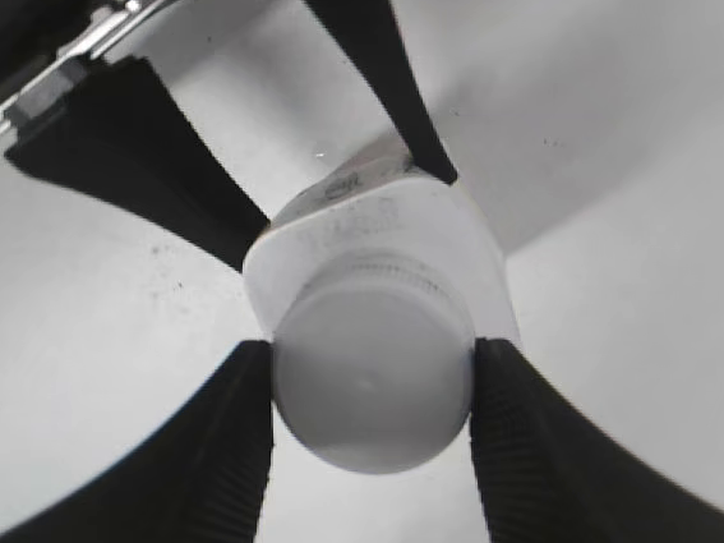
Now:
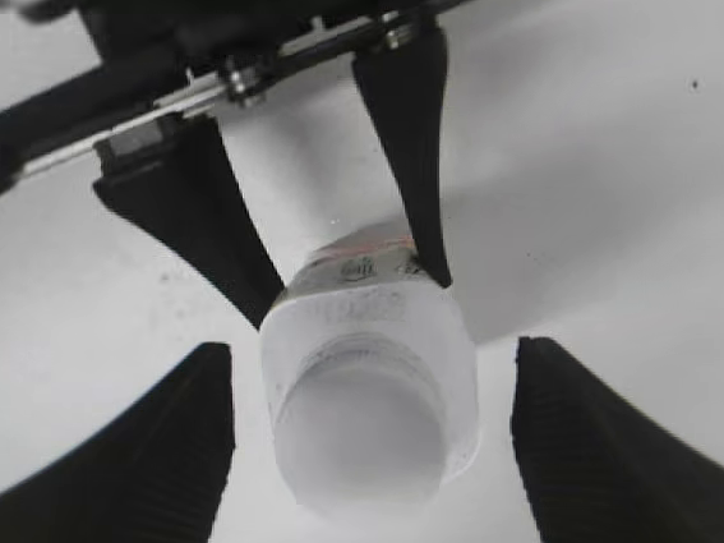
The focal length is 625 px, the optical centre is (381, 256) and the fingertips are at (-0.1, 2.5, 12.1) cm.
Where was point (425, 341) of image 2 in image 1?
[431, 246]
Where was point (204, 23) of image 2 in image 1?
out of view
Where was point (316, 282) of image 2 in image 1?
[296, 210]
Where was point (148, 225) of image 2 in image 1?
[83, 186]
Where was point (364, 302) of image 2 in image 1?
[350, 216]
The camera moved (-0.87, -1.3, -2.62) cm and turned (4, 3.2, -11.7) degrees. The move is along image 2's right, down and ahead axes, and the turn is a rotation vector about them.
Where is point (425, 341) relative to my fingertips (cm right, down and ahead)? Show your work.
Same point in image 1: (431, 246)
Lens distortion: small
Corrected for the turn = (431, 246) rotated by (-4, -3.2, 11.7) degrees = (393, 296)
Parallax in y = 296 - 341 = -45 px
Pixels from centre = 296 - 256 = 40 px
Depth = (focal length * move down - pixels from centre * move ahead) / parallax = (625 * (-1.3) - 40 * (-2.62)) / (-45) = (-812.5 - (-104.8)) / (-45) = -707.7 / (-45) = 15.7 cm
Right of the camera = (x - centre x) * depth / focal length = (425 - 381) * 15.7 / 625 = 1.1 cm
Down from the camera = (y - centre y) * depth / focal length = (341 - 256) * 15.7 / 625 = 2.1 cm
Offset = (right, down, depth) - fingertips = (1.1, 2.1, 15.7) - (-0.1, 2.5, 12.1) = (1.2, -0.4, 3.6) cm
Would closing now pinch that exact spot? no
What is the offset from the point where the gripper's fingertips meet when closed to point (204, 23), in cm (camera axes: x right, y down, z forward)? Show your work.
Same point in image 1: out of view, so can't triangulate
Depth by eye ~ 12.8 cm
Right of the camera = (x - centre x) * depth / focal length = (204 - 381) * 12.8 / 625 = -3.6 cm
Down from the camera = (y - centre y) * depth / focal length = (23 - 256) * 12.8 / 625 = -4.8 cm
Offset = (right, down, depth) - fingertips = (-3.6, -4.8, 12.8) - (-0.1, 2.5, 12.1) = (-3.5, -7.3, 0.7) cm
Would closing now pinch that exact spot? no
